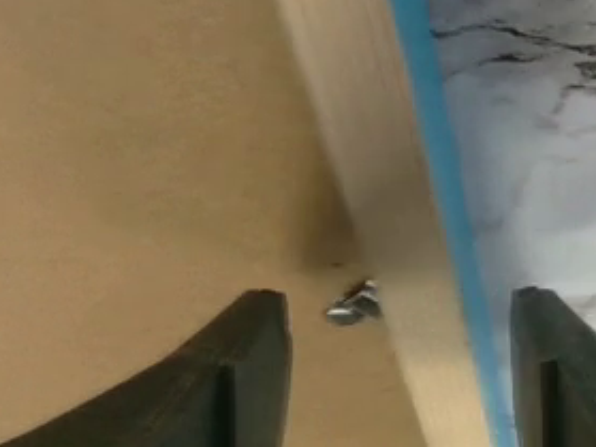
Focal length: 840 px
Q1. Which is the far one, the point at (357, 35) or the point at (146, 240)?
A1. The point at (146, 240).

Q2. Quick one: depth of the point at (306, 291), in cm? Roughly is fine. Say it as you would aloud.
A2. Seventeen centimetres.

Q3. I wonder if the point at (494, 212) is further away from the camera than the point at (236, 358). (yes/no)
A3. Yes.

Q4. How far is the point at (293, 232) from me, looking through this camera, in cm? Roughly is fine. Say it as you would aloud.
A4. Sixteen centimetres.

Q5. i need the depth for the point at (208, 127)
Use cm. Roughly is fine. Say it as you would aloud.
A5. Fifteen centimetres.

